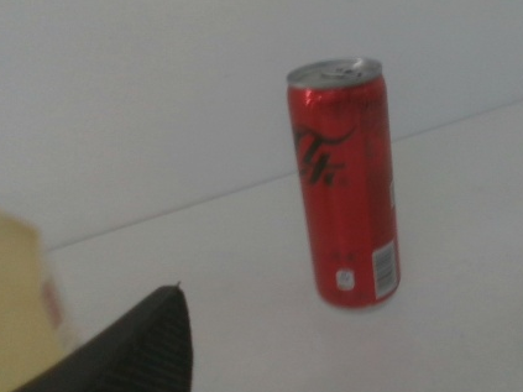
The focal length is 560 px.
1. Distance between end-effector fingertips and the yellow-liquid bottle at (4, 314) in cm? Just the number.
14.2
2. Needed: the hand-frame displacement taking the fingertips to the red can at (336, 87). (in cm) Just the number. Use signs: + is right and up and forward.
(-0.6, +1.7, +16.5)
